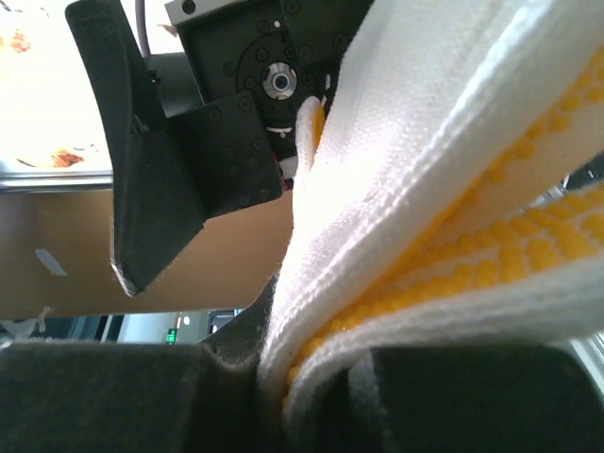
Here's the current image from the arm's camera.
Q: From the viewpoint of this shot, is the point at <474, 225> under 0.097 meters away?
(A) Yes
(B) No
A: (A)
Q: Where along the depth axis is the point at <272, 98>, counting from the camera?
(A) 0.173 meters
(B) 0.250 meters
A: (A)
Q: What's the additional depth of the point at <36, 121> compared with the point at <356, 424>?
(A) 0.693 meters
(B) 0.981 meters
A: (A)
